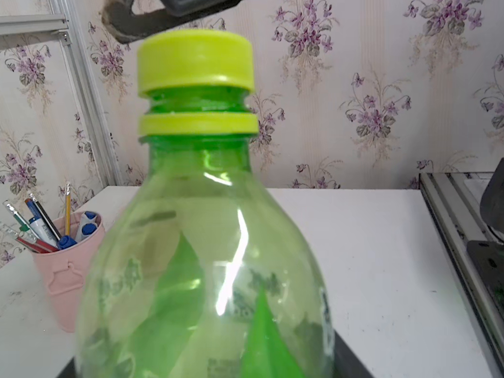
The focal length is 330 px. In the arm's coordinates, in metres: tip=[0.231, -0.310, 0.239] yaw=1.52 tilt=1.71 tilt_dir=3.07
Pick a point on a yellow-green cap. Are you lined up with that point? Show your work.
Yellow-green cap: at (194, 65)
Spot straight below the gripper: (215, 341)
Offset right in the image ≈ 0.006 m, after correcting for the viewing angle (in raw pixels, the point is left of the landing spot)
Offset up in the image ≈ 0.000 m
Image right, in the arm's axes = (cos(yaw), sin(yaw)) = (cos(1.52), sin(1.52)) = (0.051, 0.999)
Image up, in the arm's axes = (-sin(yaw), cos(yaw)) = (-0.999, 0.051)
Move = offset right · image right + offset up · image up = 0.006 · (0.051, 0.999) + 0.000 · (-0.999, 0.051) = (0.000, 0.006) m
Goal = tip + move = (0.231, -0.310) + (0.000, 0.006) = (0.231, -0.304) m
Length of the move = √(0.000² + 0.006²) = 0.006 m
Lined up (within 0.02 m)? 0.006 < 0.02, so yes
